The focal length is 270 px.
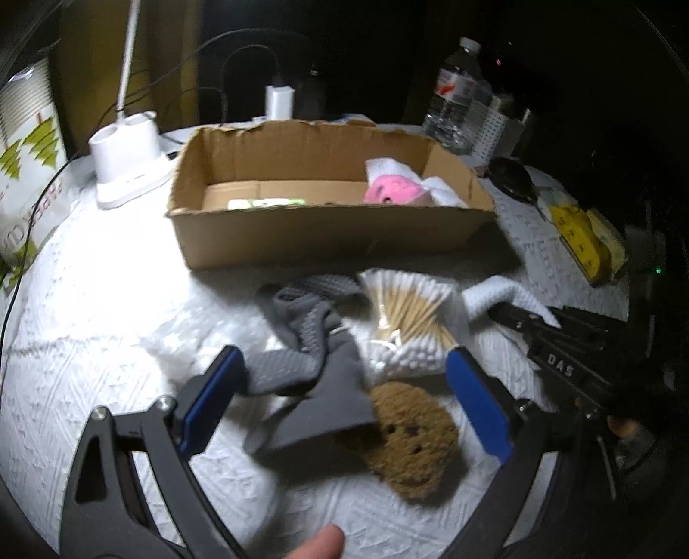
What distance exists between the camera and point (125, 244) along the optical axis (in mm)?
181

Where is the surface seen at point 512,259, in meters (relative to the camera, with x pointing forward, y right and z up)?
(0.269, 0.203, 0.021)

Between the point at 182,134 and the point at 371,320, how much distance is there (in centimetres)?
37.5

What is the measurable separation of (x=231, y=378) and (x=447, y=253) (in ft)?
0.737

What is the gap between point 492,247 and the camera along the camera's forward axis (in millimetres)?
273

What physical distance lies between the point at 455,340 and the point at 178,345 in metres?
0.164

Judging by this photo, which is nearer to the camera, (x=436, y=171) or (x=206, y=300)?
(x=206, y=300)

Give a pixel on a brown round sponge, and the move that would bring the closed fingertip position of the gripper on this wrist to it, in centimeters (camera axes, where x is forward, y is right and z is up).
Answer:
(409, 439), offset (-1.8, 3.4, -4.8)

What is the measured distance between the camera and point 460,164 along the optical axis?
0.241m

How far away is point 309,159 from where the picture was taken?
0.831ft

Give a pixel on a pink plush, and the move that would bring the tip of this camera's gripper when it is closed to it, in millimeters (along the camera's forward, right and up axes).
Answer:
(394,191), offset (78, 43, 106)

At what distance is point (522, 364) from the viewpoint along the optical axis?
0.187m

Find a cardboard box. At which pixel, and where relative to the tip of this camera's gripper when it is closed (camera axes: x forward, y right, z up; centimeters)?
(327,241), offset (5.7, -1.0, 6.1)

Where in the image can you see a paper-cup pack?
[22, 181]

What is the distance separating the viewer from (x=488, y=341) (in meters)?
0.196

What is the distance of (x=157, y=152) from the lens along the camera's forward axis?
0.245m

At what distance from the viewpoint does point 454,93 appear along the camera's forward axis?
0.313 metres

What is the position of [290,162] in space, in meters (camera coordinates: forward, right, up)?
(0.250, -0.054, 0.118)

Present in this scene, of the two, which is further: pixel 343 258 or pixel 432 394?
pixel 343 258

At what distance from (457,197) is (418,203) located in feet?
0.189

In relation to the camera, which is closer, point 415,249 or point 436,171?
point 415,249
